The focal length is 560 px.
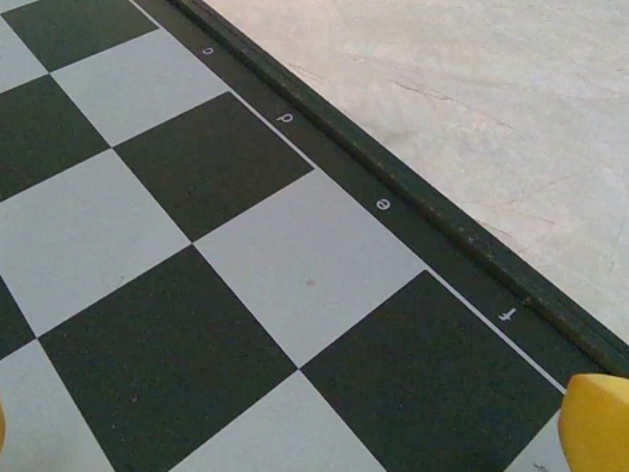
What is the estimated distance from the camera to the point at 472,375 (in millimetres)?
121

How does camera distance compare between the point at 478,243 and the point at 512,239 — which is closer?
the point at 478,243

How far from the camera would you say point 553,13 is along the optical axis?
0.28 metres

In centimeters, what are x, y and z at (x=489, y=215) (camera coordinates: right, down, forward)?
(6.1, -0.7, 19.9)

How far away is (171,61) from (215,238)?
0.229 feet

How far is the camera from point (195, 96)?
162 mm

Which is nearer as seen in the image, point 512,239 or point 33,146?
point 33,146

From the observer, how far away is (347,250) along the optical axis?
0.14m

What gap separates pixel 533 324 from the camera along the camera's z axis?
12.9cm

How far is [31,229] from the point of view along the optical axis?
131 millimetres

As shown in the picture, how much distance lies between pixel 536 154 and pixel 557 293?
0.10m

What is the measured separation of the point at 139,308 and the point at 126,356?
0.01 m

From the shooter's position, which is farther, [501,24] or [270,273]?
[501,24]

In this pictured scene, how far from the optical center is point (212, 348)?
0.12 meters

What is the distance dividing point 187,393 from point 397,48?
0.629ft

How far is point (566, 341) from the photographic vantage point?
12.8 cm

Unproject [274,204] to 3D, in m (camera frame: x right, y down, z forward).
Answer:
(-0.010, -0.008, 0.142)
